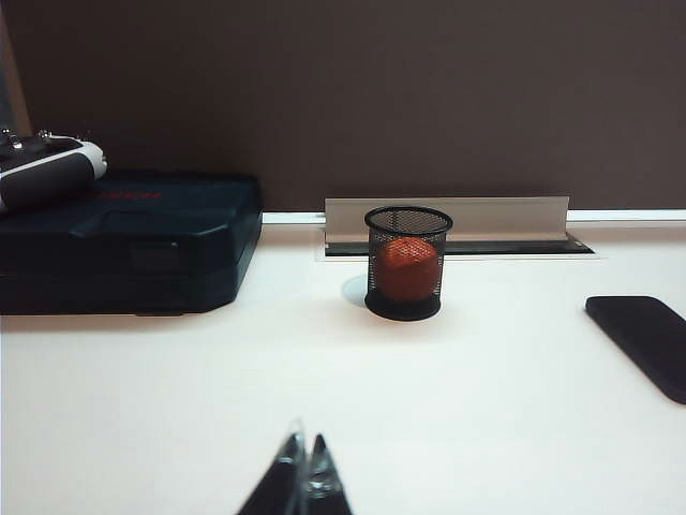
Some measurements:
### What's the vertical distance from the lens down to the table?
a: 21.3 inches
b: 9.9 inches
b

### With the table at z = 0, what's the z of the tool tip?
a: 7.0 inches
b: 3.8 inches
a

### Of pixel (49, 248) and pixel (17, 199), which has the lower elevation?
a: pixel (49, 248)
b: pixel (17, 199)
a

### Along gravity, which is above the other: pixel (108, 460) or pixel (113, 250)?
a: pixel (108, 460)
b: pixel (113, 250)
b

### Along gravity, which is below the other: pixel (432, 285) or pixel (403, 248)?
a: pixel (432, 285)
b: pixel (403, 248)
a

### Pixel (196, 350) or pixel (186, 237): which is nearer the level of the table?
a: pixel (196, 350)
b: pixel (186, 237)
a

